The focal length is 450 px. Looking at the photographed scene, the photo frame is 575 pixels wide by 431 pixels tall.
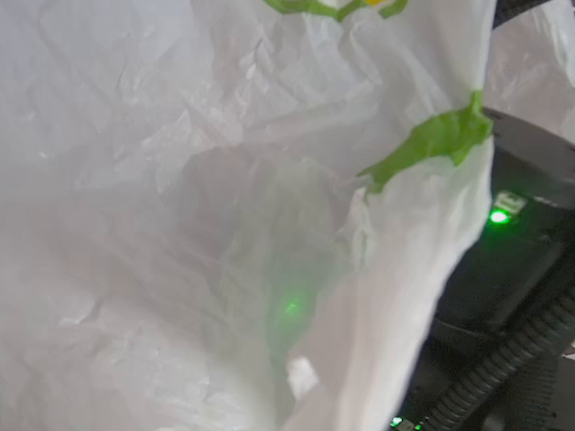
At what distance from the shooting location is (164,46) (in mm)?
144

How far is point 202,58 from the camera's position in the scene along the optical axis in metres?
0.145

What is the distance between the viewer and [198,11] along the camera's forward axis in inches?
5.63

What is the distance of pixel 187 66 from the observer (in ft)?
0.477
